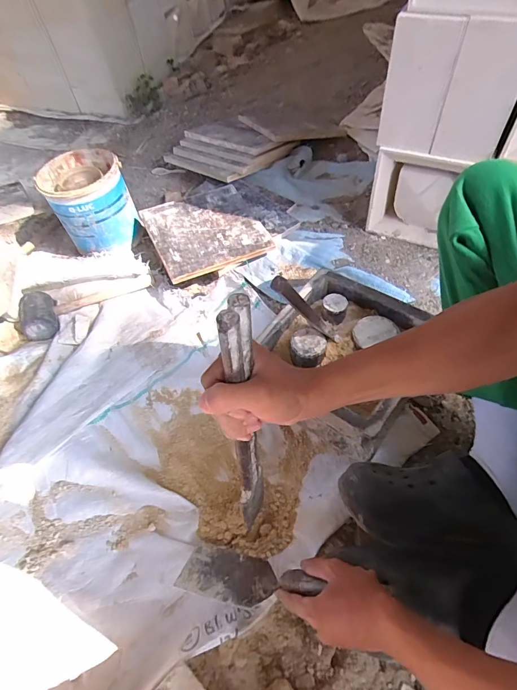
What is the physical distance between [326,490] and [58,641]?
41.4 cm

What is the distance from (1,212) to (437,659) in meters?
1.25

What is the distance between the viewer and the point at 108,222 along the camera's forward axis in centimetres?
85.4

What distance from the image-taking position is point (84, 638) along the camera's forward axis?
503 mm

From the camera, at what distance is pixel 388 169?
76.5cm

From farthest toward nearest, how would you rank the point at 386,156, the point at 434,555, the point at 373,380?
the point at 386,156
the point at 434,555
the point at 373,380

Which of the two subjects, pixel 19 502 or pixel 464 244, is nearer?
pixel 464 244

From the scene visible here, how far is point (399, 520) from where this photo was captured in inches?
17.92

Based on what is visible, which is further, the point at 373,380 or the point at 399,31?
the point at 399,31

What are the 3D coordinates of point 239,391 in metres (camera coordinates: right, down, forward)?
(-0.015, 0.035, 0.287)

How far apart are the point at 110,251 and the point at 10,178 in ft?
1.71

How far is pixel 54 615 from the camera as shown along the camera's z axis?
1.709 feet

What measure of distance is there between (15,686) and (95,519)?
0.20 metres

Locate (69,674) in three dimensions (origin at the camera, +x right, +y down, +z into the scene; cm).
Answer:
(-24.2, 42.1, 48.5)

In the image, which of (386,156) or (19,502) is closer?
(19,502)

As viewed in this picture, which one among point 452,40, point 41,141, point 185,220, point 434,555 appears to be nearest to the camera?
point 434,555

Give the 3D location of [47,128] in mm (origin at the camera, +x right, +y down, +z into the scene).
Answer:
(-712, -731, 1280)

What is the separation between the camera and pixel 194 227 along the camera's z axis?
862 millimetres

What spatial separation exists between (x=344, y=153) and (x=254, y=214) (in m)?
0.39

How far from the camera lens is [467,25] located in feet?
1.82

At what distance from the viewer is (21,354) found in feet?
2.51

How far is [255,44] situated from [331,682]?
200.1cm

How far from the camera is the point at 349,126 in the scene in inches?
45.92
